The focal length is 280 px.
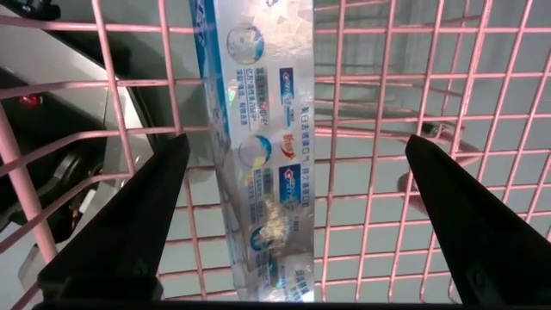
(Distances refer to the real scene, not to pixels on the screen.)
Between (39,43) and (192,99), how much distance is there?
12.78 inches

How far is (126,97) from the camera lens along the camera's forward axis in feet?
1.695

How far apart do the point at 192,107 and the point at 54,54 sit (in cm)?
31.9

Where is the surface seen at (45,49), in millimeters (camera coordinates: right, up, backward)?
(-381, 181, -475)

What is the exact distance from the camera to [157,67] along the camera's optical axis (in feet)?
2.374

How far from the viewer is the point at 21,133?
0.521m

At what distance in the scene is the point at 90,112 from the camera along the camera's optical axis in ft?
1.700

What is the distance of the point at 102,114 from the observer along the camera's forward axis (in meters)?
0.521

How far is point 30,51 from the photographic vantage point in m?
0.476

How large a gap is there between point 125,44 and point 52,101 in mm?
264

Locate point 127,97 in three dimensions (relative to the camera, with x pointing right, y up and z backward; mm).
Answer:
(-263, 108, -516)

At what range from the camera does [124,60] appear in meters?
0.697

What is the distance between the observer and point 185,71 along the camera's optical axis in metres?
0.732
